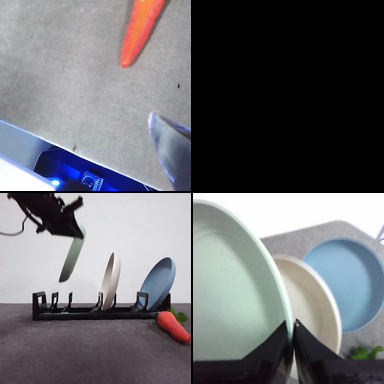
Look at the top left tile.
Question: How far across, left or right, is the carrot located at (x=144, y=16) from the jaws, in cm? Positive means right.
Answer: 10.3

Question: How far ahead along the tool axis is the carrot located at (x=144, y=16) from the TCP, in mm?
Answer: 216

